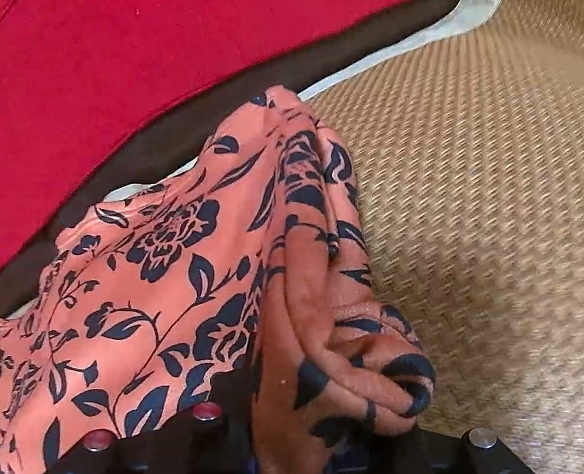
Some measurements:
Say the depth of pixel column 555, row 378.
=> approx. 10.8 centimeters
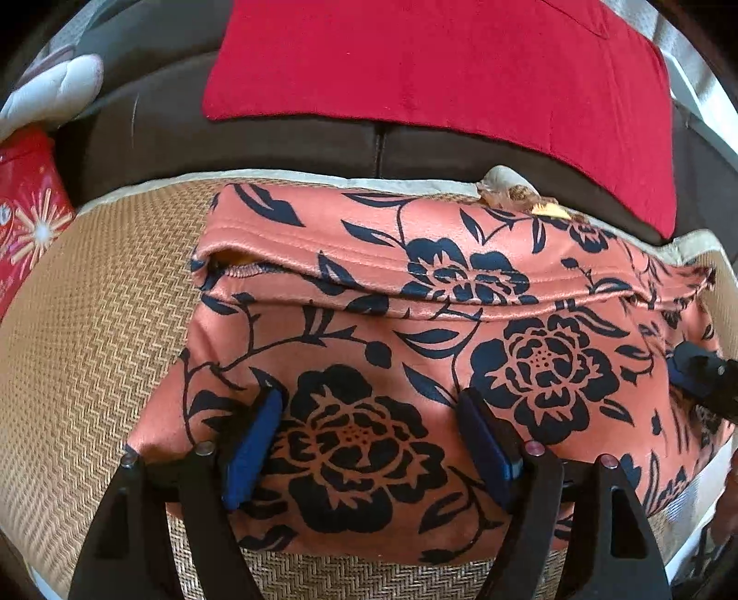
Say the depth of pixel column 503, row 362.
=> approx. 13.4 centimeters
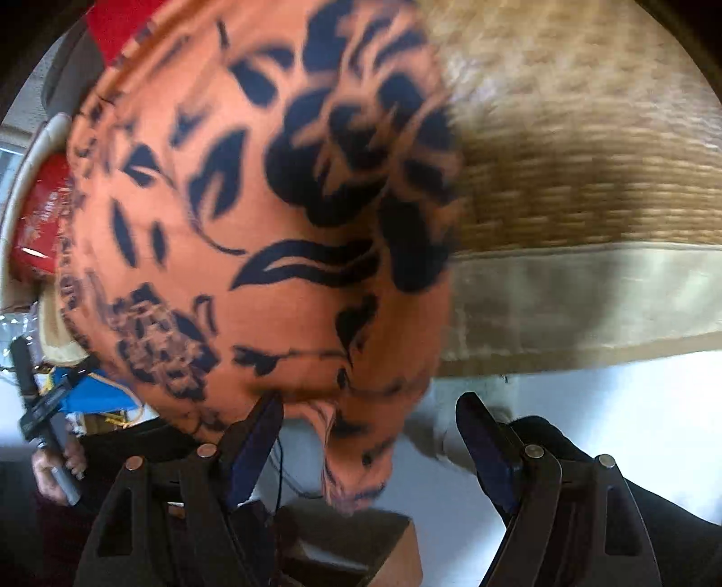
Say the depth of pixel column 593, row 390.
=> approx. 21.5 centimeters
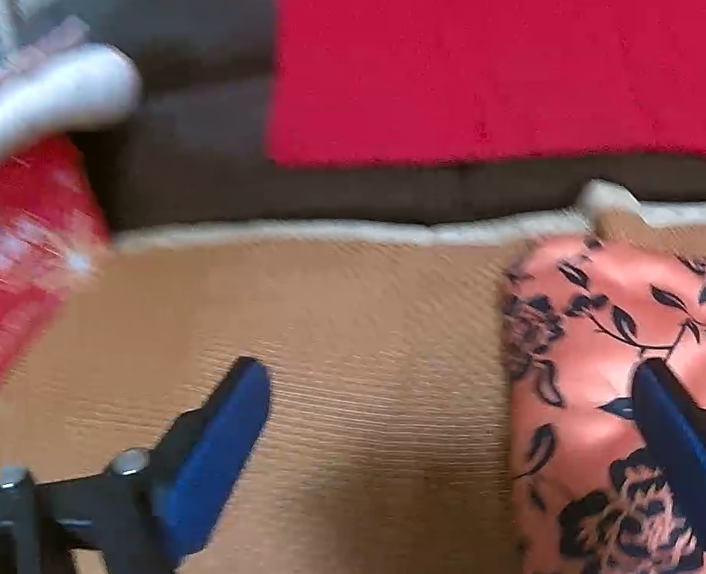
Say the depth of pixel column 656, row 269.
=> approx. 26.8 centimeters
